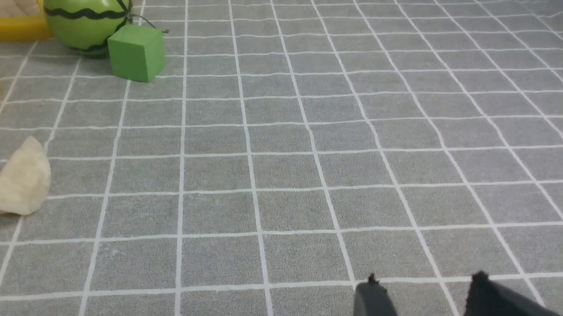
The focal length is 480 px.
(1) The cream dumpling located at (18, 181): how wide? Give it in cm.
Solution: I'd say 3.2 cm.
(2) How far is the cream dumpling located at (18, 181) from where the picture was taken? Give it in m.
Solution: It's roughly 0.300 m from the lens.
